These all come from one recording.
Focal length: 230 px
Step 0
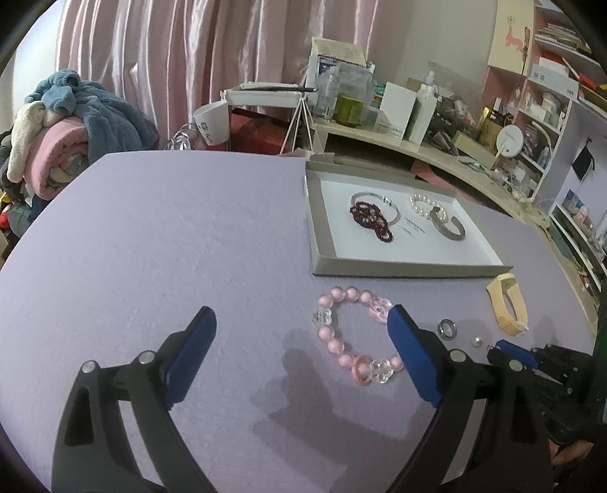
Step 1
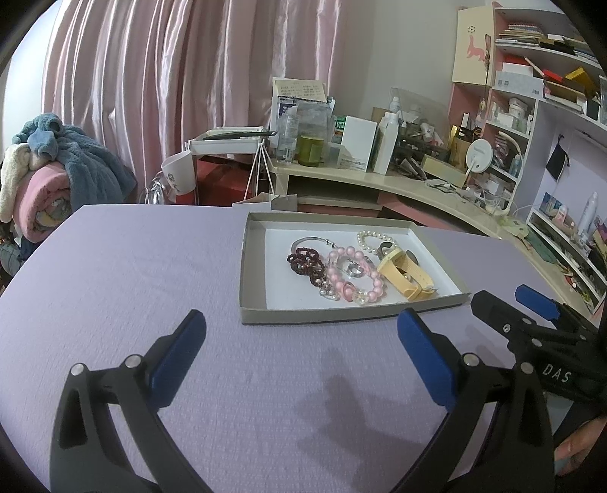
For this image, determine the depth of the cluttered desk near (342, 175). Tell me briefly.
704mm from the camera.
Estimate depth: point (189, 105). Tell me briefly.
759mm from the camera.
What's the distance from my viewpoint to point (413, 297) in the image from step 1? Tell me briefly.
About 254mm from the camera.
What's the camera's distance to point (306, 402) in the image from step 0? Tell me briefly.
Estimated at 131mm.
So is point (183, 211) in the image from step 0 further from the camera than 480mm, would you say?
no
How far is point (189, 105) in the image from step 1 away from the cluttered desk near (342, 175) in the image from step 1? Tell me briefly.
About 700mm apart.
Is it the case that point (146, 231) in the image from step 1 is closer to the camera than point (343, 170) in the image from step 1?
yes
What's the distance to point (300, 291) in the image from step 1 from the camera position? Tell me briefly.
Roughly 265mm.
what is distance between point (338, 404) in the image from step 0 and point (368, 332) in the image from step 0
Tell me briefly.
roughly 65mm
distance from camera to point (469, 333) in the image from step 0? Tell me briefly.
Somewhere near 182mm.
